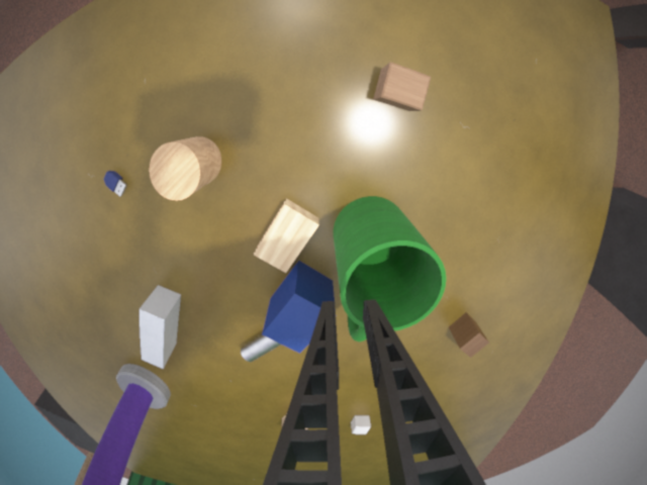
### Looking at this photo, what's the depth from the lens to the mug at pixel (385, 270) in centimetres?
24

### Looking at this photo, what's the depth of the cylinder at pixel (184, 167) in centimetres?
18

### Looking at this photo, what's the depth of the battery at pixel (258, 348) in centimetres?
28

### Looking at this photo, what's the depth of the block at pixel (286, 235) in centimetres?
23

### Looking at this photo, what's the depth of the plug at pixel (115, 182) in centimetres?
21

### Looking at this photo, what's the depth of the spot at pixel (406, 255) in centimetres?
23

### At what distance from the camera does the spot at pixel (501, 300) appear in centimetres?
29

